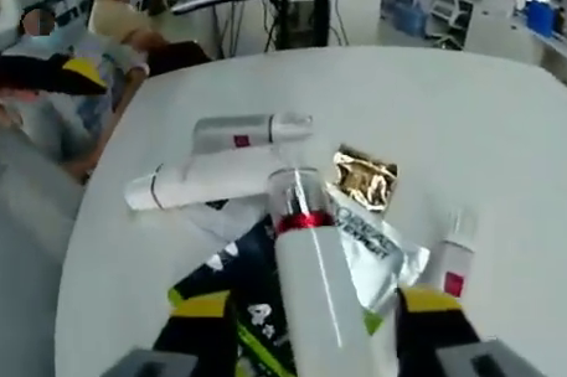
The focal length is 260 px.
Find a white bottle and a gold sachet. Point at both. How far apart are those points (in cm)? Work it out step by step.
White bottle: pixel (216, 134), depth: about 23.9 cm
Gold sachet: pixel (365, 179), depth: about 22.7 cm
Offset in the image plane: about 14.7 cm
Depth offset = 23.9 - 22.7 = 1.2 cm
Total distance = sqrt(offset in the image plane^2 + depth offset^2) = sqrt(14.7^2 + 1.2^2) = 14.7 cm
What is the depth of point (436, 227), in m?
0.194
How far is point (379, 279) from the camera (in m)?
0.164
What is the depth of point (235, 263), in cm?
17.0
